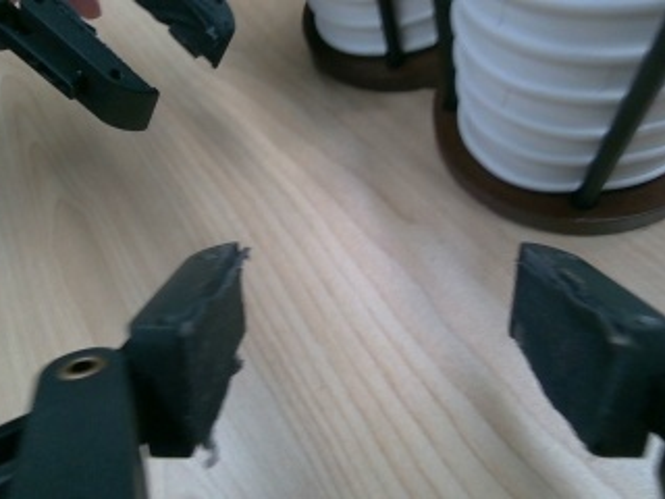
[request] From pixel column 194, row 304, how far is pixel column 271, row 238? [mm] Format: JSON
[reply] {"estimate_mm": 130}
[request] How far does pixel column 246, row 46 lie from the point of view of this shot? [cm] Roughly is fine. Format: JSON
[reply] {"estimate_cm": 27}
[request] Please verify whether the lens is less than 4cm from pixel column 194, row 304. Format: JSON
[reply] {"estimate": false}
